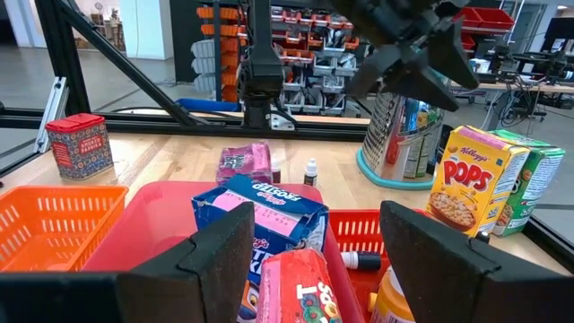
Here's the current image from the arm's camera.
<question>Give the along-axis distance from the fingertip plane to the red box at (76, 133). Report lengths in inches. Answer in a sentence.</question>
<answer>Along the gripper's pointing direction, the red box at (76, 133) lies ahead of the fingertips by 11 in.</answer>
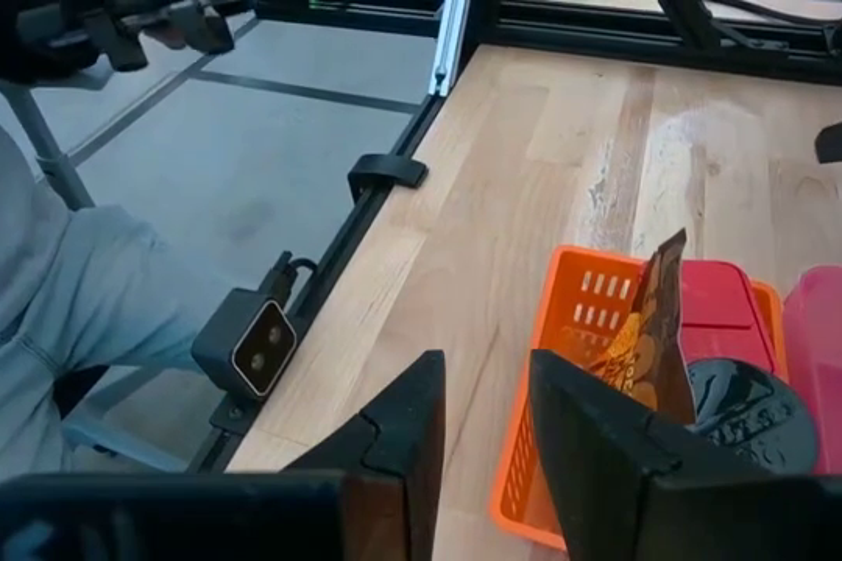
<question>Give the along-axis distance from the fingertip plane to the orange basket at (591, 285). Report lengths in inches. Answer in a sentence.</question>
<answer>Along the gripper's pointing direction, the orange basket at (591, 285) lies ahead of the fingertips by 6 in.</answer>
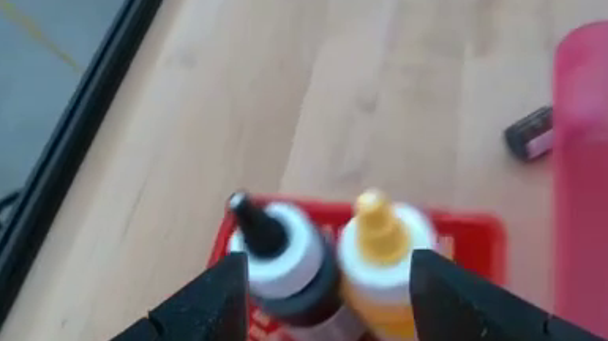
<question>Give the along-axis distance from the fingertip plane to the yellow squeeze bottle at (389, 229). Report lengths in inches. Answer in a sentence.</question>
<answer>Along the gripper's pointing direction, the yellow squeeze bottle at (389, 229) lies ahead of the fingertips by 1 in.</answer>
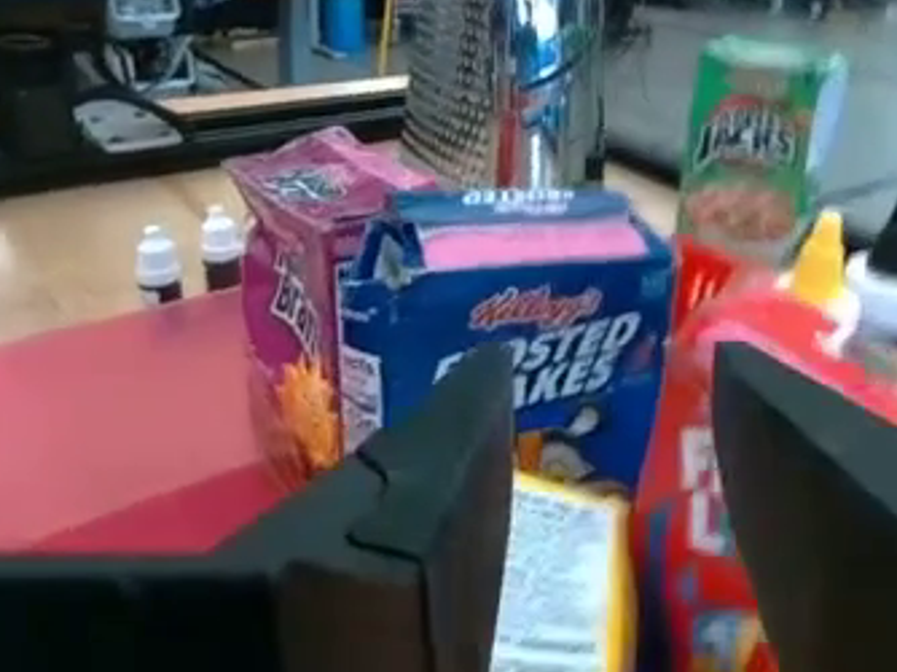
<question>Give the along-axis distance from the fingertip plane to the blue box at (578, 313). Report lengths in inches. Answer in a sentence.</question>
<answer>Along the gripper's pointing direction, the blue box at (578, 313) lies ahead of the fingertips by 3 in.</answer>
